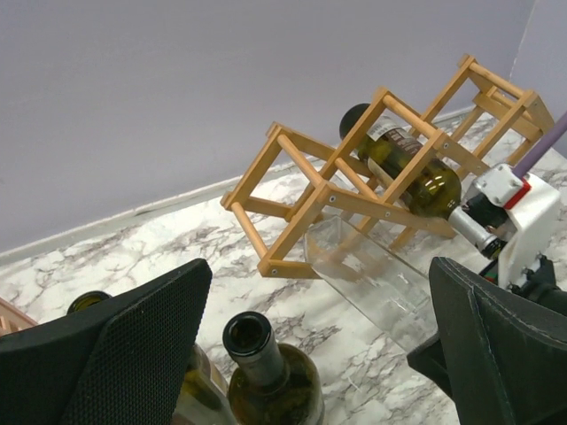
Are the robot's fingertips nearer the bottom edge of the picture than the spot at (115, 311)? No.
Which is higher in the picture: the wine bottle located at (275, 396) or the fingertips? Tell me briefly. In the picture, the fingertips appear higher than the wine bottle located at (275, 396).
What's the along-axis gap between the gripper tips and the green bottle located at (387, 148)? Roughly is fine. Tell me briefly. Approximately 32 centimeters.
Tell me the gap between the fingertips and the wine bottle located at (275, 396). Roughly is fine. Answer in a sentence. The wine bottle located at (275, 396) is 18 centimeters away.
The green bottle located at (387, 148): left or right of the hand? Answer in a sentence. That's right.
